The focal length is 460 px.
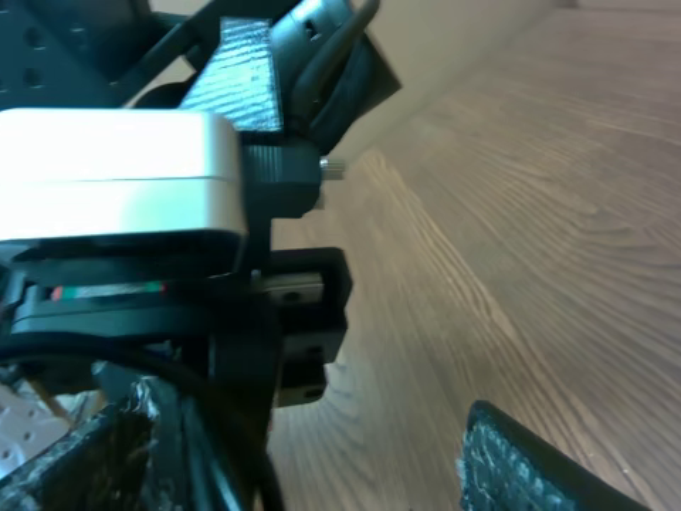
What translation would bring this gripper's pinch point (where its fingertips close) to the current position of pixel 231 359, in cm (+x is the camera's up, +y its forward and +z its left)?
(0.7, 2.5, 2.3)

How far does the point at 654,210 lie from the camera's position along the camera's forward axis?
390 millimetres

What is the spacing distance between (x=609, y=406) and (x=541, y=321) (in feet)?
0.288

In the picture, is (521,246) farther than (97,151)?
Yes

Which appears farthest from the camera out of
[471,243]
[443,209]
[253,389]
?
[443,209]

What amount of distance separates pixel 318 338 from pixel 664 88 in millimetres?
514

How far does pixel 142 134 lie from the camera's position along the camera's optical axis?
2.97 inches

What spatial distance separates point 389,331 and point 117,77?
1.227ft

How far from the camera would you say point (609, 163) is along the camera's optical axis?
0.459m

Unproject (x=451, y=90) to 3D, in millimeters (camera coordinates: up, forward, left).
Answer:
(290, 816, -194)

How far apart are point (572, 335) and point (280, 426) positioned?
0.291 meters

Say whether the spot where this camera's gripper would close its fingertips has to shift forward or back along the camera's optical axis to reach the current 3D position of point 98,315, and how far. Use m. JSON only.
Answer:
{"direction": "forward", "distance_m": 0.023}

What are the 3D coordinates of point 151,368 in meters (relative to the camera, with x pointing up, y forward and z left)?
(-0.027, 0.107, 0.045)

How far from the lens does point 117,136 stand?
74 mm

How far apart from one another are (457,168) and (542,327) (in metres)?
0.302

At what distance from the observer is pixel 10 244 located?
0.243 ft

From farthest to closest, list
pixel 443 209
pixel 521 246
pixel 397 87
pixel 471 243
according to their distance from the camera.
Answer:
pixel 443 209 → pixel 471 243 → pixel 521 246 → pixel 397 87

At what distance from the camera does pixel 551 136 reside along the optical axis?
546 millimetres

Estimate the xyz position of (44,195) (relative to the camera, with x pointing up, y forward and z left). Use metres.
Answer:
(0.010, 0.072, 0.048)

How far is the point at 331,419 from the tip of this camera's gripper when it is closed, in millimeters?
367

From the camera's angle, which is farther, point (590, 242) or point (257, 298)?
point (590, 242)

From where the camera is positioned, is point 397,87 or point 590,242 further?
point 590,242

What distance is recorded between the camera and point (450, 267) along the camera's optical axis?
0.493 meters

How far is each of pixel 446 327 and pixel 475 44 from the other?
57.1cm

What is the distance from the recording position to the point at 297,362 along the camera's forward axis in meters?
0.170

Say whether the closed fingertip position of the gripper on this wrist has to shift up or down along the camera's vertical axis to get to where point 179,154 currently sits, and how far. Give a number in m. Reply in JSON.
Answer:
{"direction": "up", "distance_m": 0.051}

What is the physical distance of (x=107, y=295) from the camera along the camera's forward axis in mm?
122
